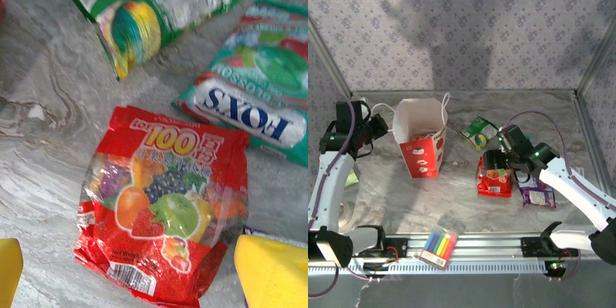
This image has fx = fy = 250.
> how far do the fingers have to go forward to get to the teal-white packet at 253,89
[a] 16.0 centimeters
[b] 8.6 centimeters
[a]
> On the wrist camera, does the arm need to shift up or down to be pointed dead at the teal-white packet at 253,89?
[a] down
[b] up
[b]
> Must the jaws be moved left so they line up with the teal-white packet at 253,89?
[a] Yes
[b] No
[b]
